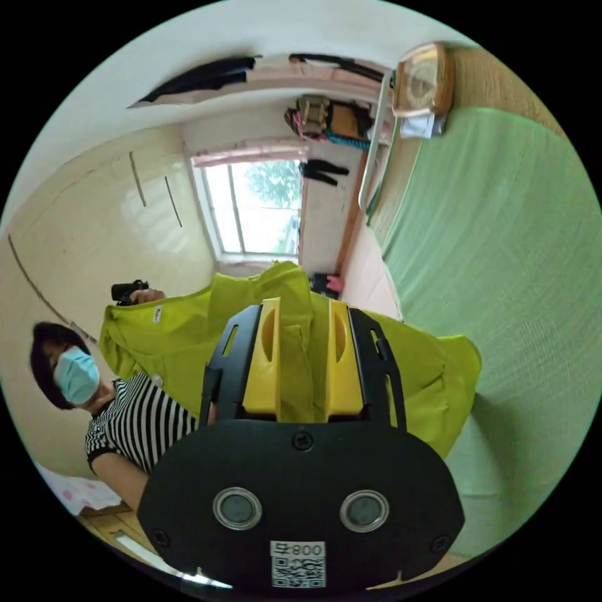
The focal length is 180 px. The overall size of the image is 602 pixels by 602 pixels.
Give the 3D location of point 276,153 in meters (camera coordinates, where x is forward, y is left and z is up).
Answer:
(2.295, 0.449, 2.551)

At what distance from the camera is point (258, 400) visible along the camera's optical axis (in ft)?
0.202

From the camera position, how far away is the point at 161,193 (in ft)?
7.034

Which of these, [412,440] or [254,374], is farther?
[254,374]

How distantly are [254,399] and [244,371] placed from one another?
14 mm

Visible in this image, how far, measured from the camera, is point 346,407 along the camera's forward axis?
60 mm

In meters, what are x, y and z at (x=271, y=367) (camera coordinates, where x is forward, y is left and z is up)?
(0.073, 0.014, -0.026)

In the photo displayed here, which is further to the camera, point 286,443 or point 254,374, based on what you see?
point 254,374

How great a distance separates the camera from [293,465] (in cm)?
3.8

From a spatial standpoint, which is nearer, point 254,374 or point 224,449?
point 224,449

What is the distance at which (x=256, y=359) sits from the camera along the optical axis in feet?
0.250

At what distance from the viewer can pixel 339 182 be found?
259.7 centimetres

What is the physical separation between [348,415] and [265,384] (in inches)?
1.39

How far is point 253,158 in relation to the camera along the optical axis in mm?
2370

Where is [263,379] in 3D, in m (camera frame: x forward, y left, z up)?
(0.069, 0.017, -0.030)

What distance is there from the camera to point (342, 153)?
217.2 centimetres

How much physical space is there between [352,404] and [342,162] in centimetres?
333.1

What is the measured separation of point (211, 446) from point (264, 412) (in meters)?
0.024

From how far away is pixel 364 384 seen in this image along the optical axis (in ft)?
0.221

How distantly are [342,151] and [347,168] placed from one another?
305 mm

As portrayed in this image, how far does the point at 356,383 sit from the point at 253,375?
44mm
